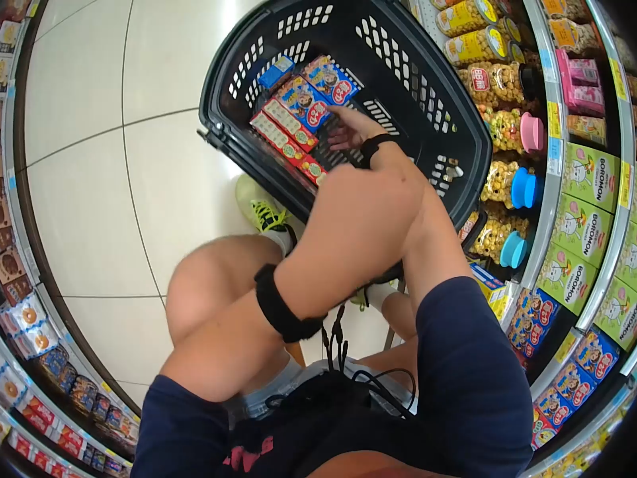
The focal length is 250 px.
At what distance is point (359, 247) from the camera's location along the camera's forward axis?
0.573 ft

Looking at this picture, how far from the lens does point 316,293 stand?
17.4 cm

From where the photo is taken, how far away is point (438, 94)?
0.360 metres

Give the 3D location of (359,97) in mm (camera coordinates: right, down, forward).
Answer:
(120, -389, 593)

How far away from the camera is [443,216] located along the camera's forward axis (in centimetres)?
28.1

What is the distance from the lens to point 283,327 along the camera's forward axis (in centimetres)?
18.5

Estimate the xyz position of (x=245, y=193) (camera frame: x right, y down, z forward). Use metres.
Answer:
(-0.200, -0.123, 0.644)

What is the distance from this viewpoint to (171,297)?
25.2cm

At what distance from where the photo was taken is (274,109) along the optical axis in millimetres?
490

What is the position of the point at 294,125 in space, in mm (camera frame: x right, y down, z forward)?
(-52, -256, 511)

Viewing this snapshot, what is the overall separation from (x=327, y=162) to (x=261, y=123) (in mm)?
224

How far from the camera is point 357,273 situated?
18.1 centimetres

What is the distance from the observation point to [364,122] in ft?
1.353
